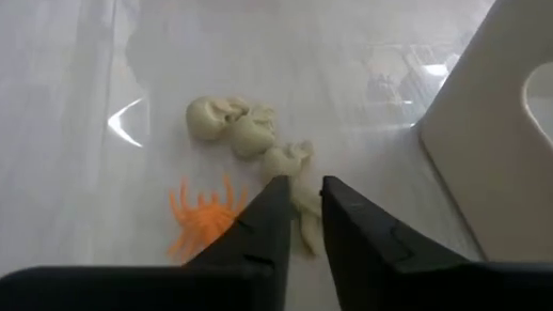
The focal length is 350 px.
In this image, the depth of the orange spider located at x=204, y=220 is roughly one hundred fifteen millimetres.
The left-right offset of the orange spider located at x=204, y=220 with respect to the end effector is thirty-six millimetres to the left.
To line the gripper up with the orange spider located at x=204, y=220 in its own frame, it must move ten millimetres down.
